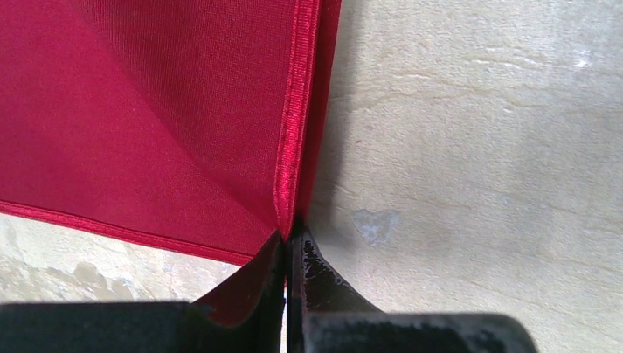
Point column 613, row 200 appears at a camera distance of 4.7 in.
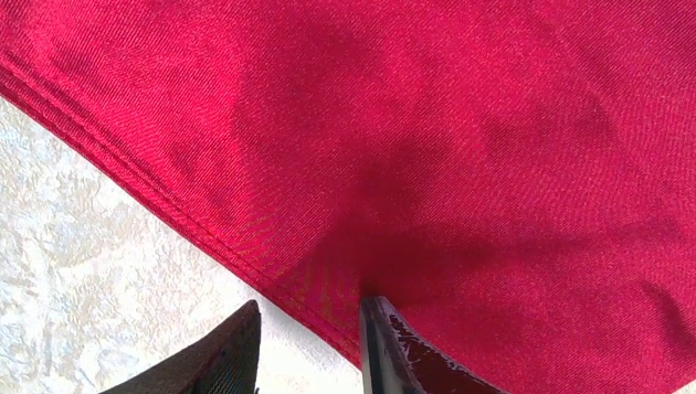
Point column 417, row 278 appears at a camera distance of 5.7 in.
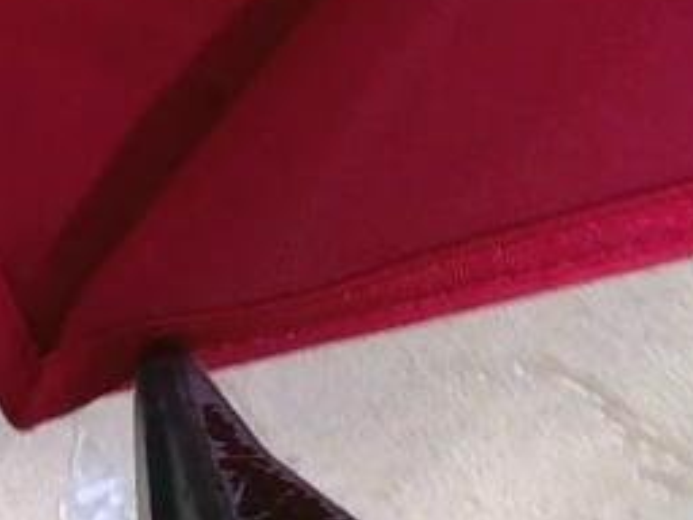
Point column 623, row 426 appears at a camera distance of 7.5 in.
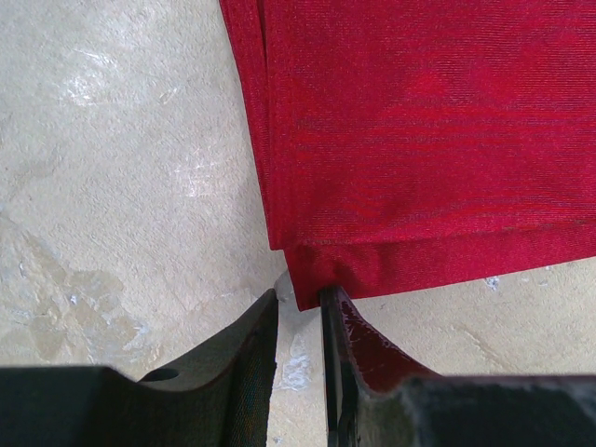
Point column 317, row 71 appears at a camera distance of 4.7 in.
